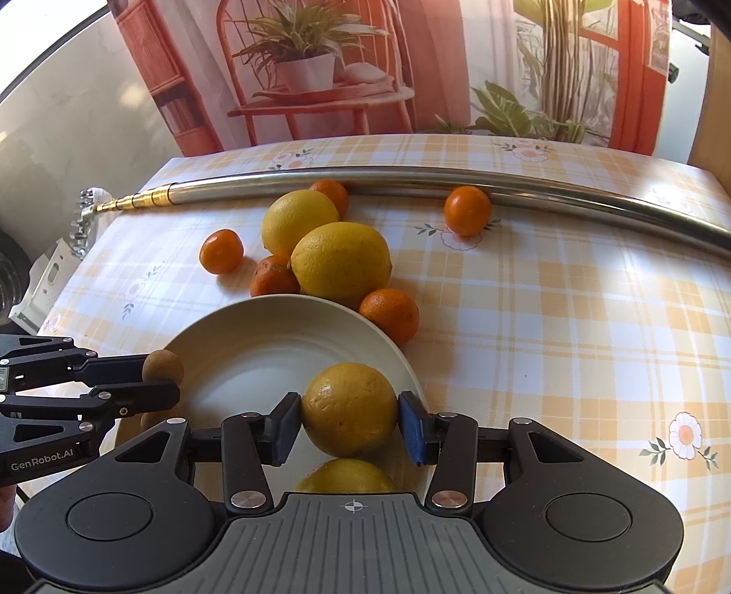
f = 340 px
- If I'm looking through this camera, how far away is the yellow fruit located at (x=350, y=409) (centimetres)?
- Maybe 12.5 centimeters.
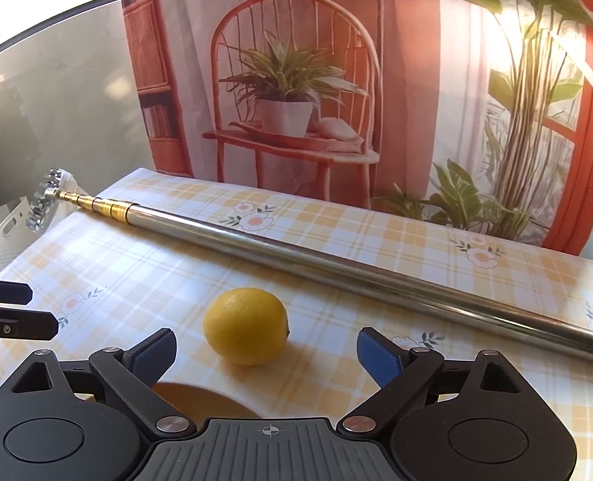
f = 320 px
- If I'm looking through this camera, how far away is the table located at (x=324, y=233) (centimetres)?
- Maybe 35.6 centimeters.
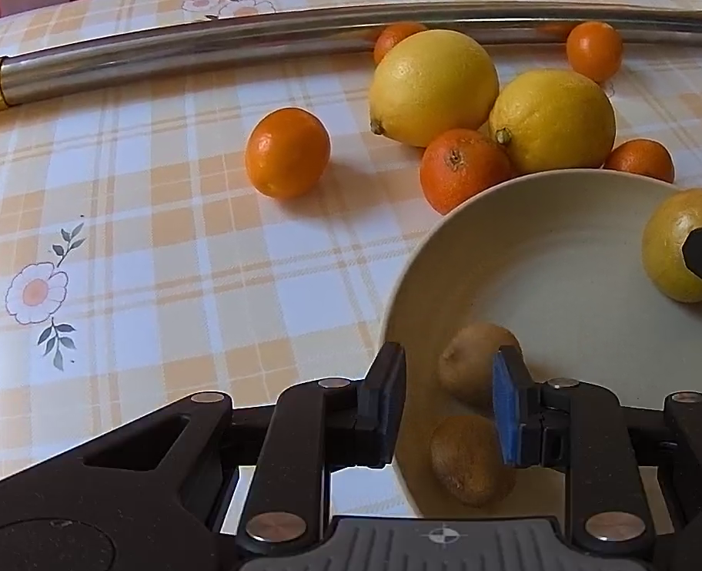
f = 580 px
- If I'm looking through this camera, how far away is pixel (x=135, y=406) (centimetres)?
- Maybe 19.8 centimeters.
